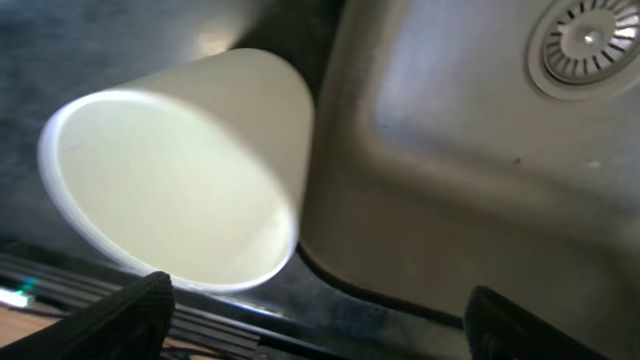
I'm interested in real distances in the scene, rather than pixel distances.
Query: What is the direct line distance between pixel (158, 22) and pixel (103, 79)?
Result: Close to 0.046 m.
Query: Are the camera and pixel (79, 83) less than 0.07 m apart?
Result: No.
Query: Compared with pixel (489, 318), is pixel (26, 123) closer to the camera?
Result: No.
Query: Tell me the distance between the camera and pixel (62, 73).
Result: Roughly 0.166 m.
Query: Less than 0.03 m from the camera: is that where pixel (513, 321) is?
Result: No.
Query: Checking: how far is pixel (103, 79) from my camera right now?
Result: Maybe 0.164 m.
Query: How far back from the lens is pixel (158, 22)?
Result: Estimated at 0.144 m.
